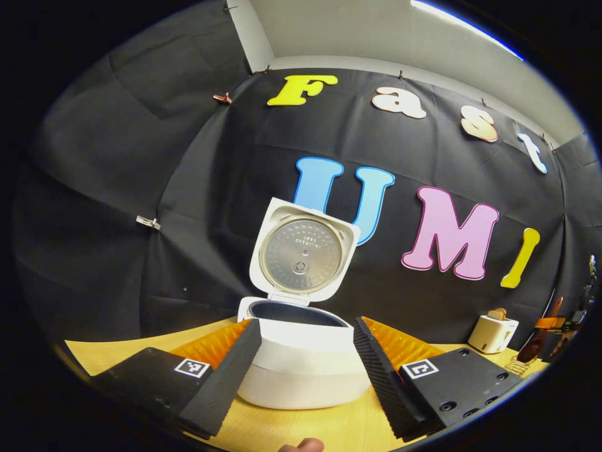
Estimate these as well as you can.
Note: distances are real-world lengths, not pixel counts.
Find the distance between pixel (160,289) and pixel (398,192). Roughly is fine.
93 centimeters.
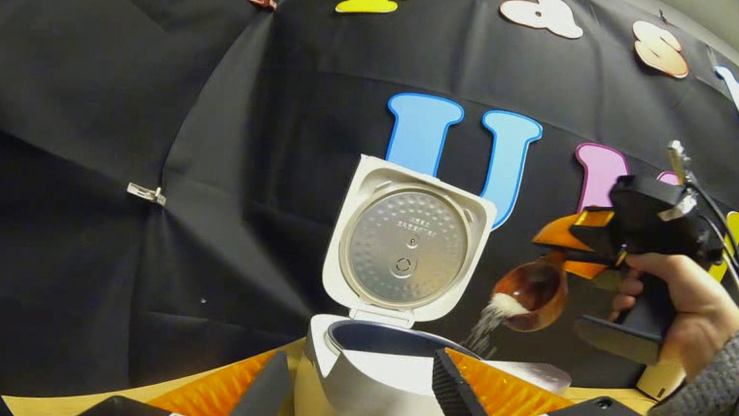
Find the distance between pixel (566,156) and pixel (593,188). Roughly is fine.
10 centimeters.
